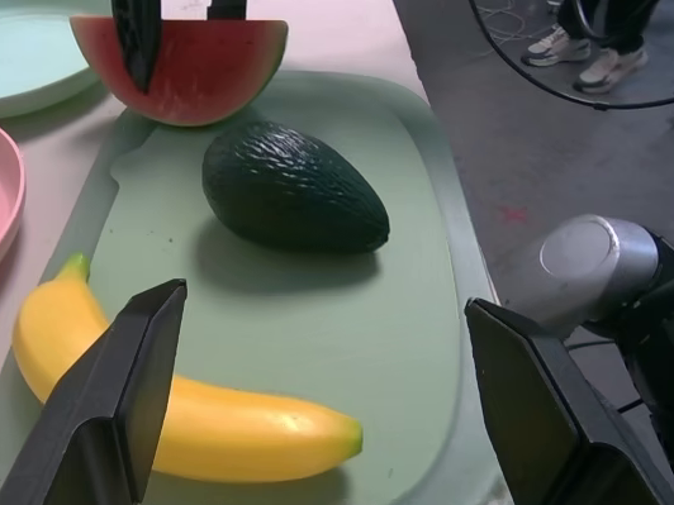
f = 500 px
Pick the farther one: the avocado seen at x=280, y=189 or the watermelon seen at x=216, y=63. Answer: the watermelon
